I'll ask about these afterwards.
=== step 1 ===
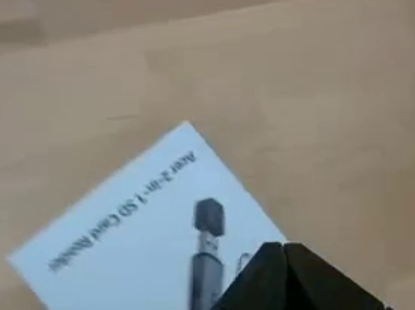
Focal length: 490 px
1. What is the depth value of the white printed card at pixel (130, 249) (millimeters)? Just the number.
180
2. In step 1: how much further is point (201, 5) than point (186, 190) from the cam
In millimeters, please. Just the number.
38
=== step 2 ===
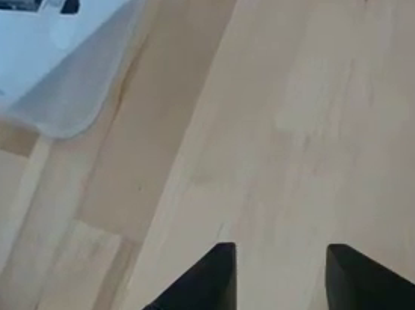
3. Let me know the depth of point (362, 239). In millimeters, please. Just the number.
231
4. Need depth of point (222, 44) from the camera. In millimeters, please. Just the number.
288
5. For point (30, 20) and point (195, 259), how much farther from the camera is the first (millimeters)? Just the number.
48
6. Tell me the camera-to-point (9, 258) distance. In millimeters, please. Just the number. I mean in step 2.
280
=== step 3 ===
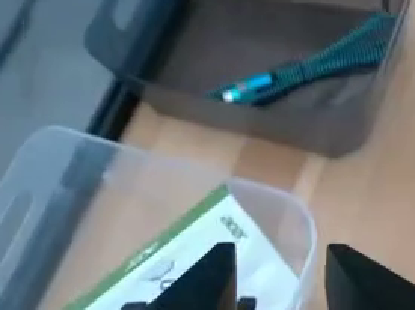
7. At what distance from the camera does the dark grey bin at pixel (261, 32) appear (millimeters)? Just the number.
391
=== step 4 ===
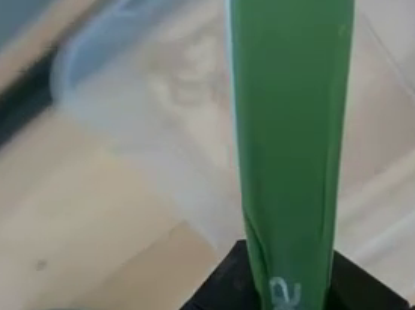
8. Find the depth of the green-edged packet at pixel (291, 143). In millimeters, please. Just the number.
66
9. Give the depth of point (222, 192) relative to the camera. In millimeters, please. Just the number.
281
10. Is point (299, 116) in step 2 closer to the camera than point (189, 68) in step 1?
No
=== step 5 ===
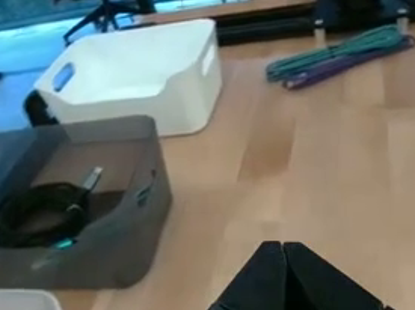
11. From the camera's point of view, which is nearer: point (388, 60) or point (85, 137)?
point (85, 137)
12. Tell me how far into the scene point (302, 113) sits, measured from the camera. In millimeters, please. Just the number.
540
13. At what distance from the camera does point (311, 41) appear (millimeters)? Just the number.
675
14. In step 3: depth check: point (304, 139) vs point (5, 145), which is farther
point (5, 145)
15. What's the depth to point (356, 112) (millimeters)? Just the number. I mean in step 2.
253
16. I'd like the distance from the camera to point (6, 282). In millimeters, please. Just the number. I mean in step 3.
318
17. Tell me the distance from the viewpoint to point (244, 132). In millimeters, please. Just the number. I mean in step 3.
346
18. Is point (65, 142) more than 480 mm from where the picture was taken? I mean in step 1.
No
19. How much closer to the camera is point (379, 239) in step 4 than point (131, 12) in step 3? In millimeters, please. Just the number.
73
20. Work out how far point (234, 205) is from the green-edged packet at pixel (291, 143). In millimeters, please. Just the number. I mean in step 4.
219
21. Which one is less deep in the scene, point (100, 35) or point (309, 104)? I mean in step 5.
point (309, 104)
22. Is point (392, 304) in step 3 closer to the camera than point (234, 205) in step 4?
Yes
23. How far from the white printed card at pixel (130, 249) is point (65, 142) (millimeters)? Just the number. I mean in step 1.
52
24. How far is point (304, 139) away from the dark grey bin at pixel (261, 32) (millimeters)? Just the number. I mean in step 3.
115
